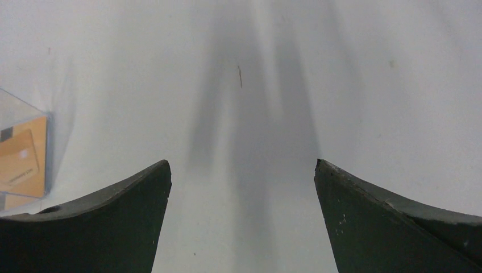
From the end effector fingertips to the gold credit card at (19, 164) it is 22.9 cm.
